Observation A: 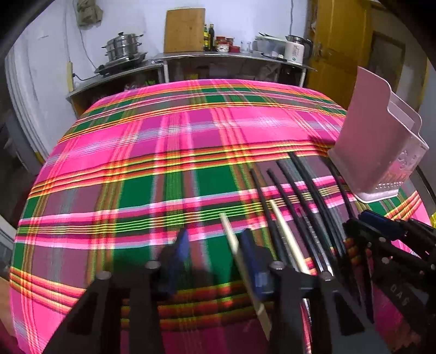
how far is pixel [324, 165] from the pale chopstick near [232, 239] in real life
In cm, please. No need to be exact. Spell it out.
sixteen centimetres
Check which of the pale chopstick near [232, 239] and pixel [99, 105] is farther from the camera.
pixel [99, 105]
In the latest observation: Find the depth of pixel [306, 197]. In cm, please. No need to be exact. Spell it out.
fifteen centimetres
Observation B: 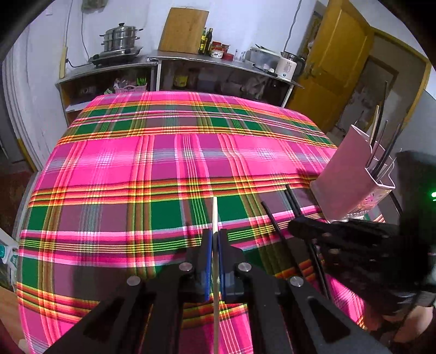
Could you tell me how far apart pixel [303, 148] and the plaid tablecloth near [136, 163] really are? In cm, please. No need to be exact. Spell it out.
thirty-five centimetres
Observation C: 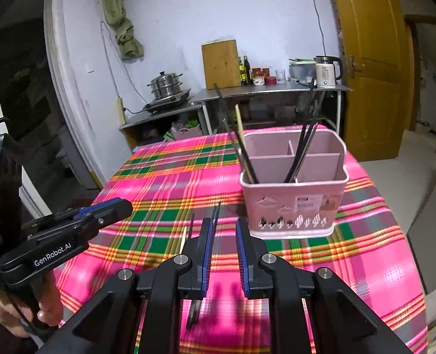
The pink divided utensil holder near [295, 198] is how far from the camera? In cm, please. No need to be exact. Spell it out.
twenty-two centimetres
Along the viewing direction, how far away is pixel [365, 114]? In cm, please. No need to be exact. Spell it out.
one hundred eleven centimetres
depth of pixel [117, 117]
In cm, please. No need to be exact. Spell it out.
one hundred thirty-two centimetres
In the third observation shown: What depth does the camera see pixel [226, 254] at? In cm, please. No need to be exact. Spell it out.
twenty-seven centimetres
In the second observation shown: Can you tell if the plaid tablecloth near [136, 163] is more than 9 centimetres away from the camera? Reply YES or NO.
YES
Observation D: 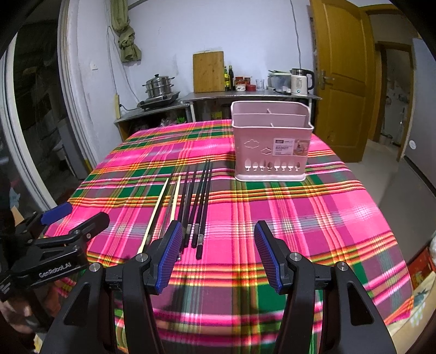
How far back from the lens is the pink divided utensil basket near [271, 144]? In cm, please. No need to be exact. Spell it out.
twenty-eight centimetres
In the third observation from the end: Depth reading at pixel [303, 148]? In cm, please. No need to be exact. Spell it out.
thirty-six centimetres
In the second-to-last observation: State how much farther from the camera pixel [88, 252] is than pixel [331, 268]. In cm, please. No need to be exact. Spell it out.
eleven centimetres
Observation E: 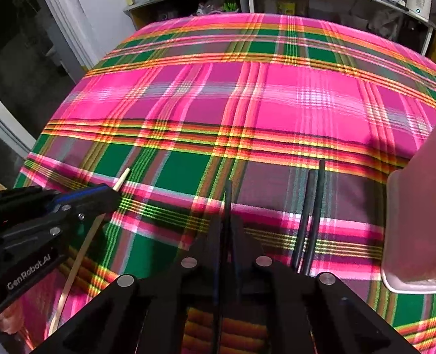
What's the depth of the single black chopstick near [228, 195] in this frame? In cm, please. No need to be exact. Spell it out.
fourteen centimetres
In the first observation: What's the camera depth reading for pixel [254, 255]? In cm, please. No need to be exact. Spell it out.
nine centimetres
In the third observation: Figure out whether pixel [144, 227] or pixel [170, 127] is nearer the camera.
pixel [144, 227]
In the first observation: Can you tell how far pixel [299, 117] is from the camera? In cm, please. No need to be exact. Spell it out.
twenty-six centimetres
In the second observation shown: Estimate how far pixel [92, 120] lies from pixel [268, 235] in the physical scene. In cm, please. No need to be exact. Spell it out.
thirty-nine centimetres
